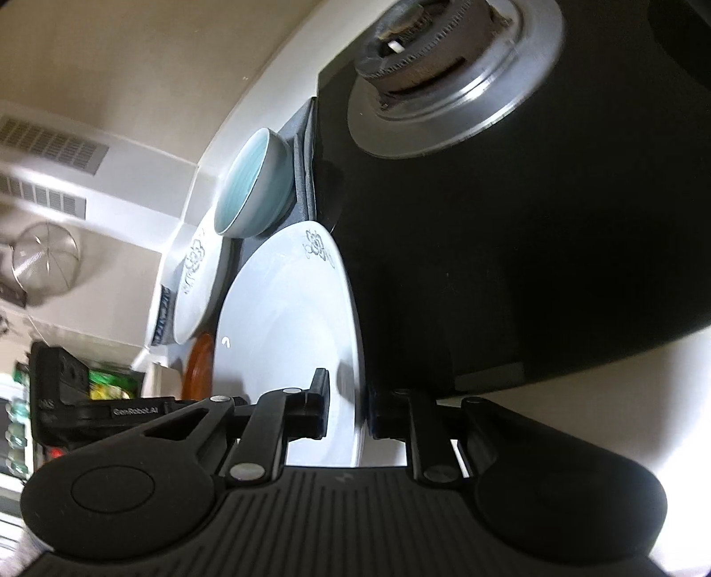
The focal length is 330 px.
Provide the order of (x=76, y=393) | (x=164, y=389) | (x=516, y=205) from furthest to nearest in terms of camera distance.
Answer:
(x=164, y=389)
(x=76, y=393)
(x=516, y=205)

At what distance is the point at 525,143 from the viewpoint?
0.120m

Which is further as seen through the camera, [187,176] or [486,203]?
[187,176]

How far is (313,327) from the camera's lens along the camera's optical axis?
0.182m

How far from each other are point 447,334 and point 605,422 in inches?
3.21

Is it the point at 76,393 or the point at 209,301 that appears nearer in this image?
the point at 76,393

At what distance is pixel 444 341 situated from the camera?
14.3cm

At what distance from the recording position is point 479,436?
0.222 feet

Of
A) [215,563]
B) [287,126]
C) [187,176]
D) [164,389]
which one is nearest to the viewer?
[215,563]

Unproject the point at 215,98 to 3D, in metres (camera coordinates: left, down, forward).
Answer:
(0.226, -0.344, 0.461)

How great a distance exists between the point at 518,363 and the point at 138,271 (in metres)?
0.717

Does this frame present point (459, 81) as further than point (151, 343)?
No

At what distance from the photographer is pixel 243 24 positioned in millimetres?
336

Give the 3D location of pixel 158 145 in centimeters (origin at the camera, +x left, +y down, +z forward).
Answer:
(38.1, -30.8, 53.9)

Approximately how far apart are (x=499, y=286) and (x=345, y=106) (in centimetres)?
22.2

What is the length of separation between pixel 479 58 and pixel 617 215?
0.121 m

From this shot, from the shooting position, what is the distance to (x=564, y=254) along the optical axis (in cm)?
10.6

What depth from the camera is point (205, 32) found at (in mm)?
337

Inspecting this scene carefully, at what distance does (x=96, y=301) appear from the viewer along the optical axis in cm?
52.5

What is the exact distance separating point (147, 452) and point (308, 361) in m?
0.127

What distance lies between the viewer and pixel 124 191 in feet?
1.610

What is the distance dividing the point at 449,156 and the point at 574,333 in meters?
0.109

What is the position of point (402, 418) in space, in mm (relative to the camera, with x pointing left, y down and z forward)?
(-17, 36, 89)
